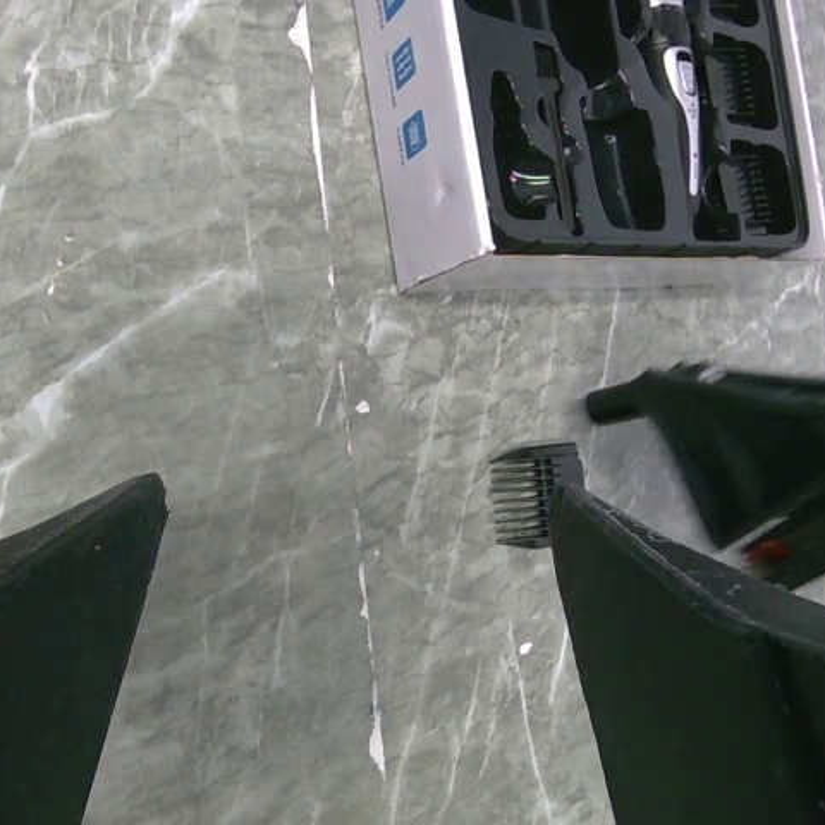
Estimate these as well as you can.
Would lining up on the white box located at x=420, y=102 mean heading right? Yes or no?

yes

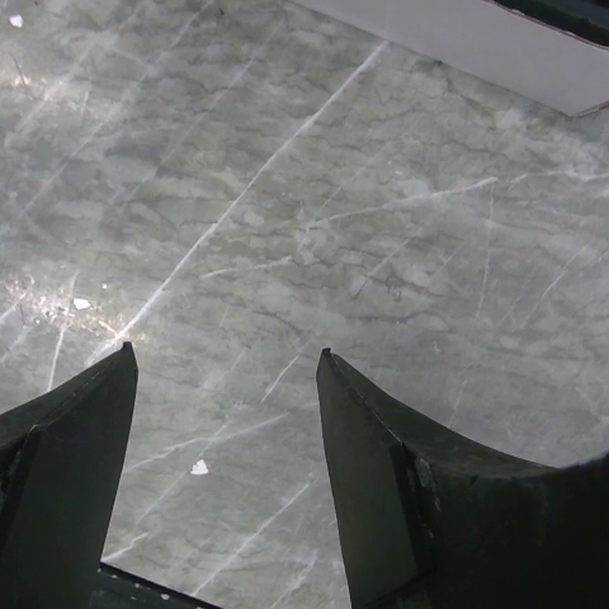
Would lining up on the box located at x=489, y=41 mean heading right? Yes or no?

yes

